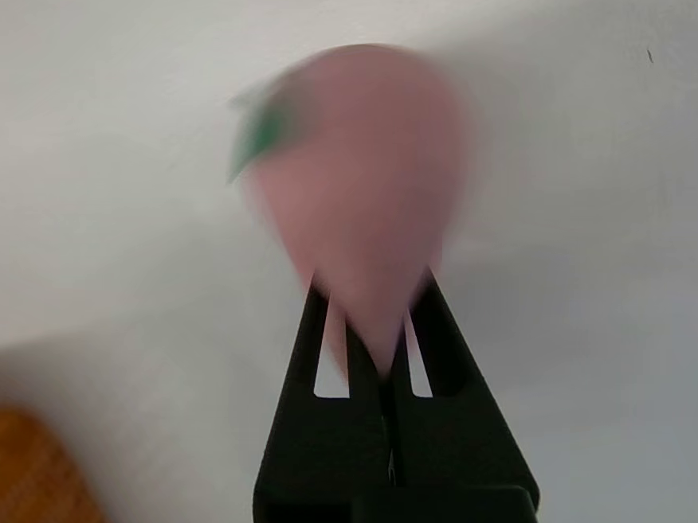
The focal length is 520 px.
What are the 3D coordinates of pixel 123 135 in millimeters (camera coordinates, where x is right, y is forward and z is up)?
(-101, 223, 56)

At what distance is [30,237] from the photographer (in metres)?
0.242

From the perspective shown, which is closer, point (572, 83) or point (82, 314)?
point (572, 83)

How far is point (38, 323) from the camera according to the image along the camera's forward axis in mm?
257

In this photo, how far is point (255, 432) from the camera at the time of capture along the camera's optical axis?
0.873 ft

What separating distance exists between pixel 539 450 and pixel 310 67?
0.678 feet

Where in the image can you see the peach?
(363, 183)

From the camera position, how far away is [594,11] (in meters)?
0.195

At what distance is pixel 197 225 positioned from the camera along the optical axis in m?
0.233

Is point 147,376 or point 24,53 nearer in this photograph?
point 24,53

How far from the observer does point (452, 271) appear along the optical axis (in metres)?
0.230

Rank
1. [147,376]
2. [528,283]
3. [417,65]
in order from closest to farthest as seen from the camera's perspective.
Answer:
[417,65], [528,283], [147,376]

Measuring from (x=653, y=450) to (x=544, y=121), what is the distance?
0.537 feet

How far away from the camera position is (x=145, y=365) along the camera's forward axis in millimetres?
259

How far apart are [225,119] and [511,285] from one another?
0.143 metres

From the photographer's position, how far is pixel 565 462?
10.08 inches

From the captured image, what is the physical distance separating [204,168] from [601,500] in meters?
0.249

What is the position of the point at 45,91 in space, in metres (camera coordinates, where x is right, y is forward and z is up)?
(-0.136, 0.219, 0.076)
